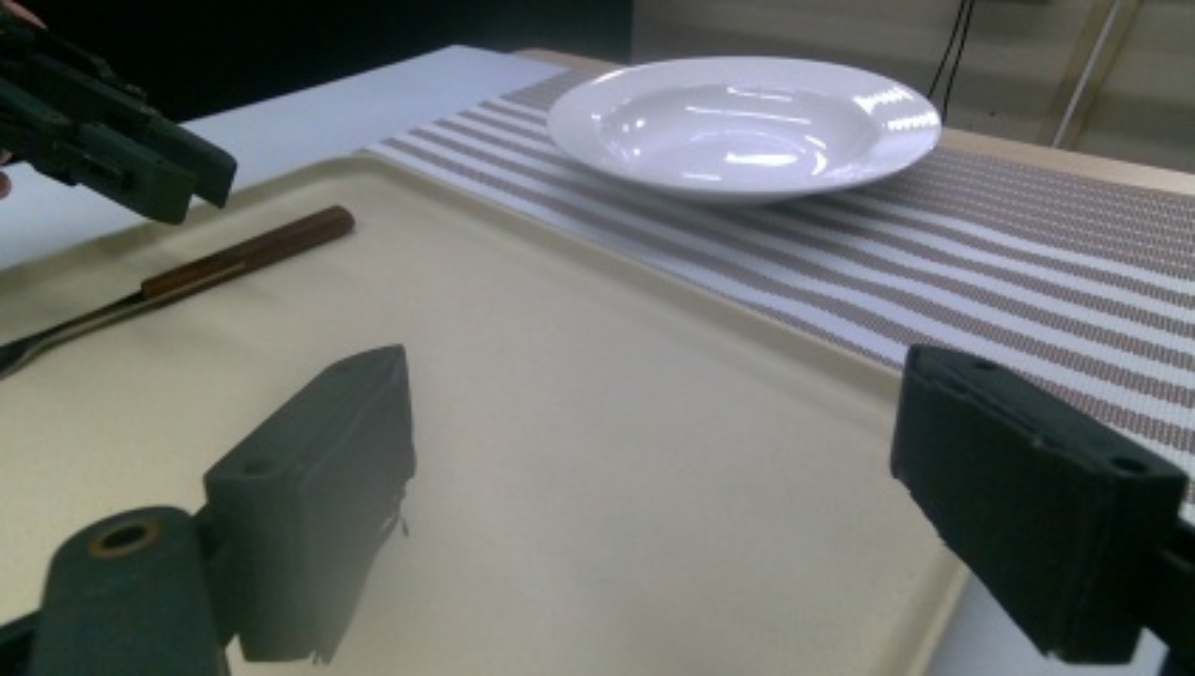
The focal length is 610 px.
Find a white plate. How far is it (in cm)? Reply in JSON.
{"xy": [737, 128], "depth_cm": 38.8}
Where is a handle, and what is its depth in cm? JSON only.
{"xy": [317, 229], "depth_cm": 30.4}
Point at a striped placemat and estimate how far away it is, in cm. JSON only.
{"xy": [1010, 260], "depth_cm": 27.0}
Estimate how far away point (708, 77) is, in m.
0.412
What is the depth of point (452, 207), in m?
0.329
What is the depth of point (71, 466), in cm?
20.1
